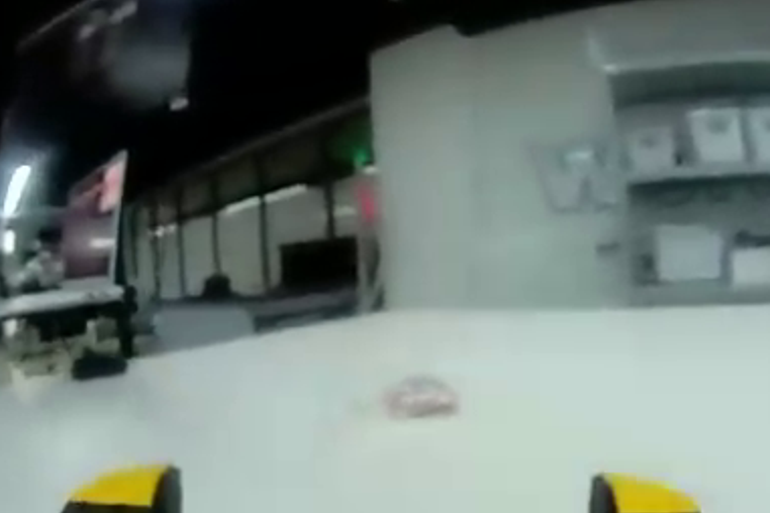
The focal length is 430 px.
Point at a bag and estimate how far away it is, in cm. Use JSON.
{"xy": [419, 398], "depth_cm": 40.0}
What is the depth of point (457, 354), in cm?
63.4
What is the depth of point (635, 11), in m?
2.113
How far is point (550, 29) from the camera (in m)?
2.466
